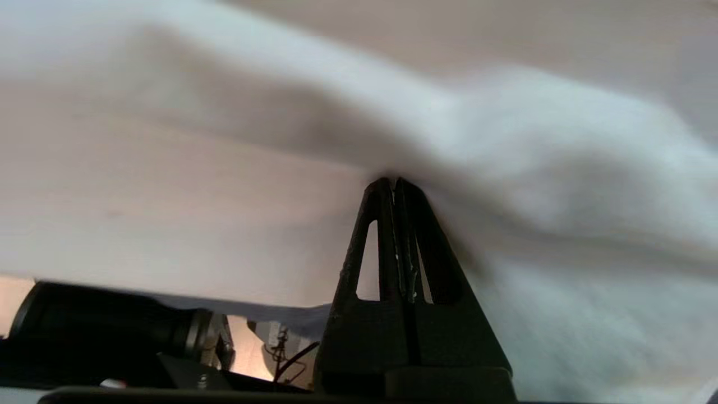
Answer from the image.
Checking: how far is the spot at pixel <192, 338> from my camera right now?
39.3 cm.
Is the spot at pixel <194, 329> in front of the spot at pixel <124, 377>, as seen from the camera? (yes/no)
No.
Depth-wise, the spot at pixel <166, 334> or the spot at pixel <35, 367>: which comes first?
The spot at pixel <35, 367>.
From where this photo was taken, how far away is the spot at pixel <166, 355>?
35.3 cm.
What distance is there between the spot at pixel <194, 329> and the spot at pixel <124, 377>?
8.0 cm.
